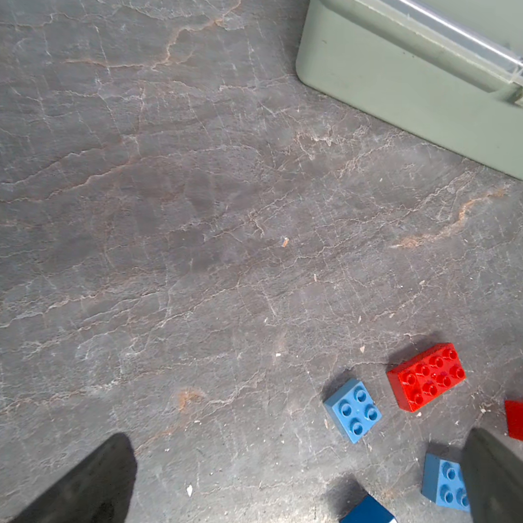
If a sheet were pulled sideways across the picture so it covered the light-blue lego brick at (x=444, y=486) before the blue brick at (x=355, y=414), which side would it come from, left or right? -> right
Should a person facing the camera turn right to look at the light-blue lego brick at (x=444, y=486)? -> no
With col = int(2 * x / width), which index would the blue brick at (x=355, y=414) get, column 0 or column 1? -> column 1
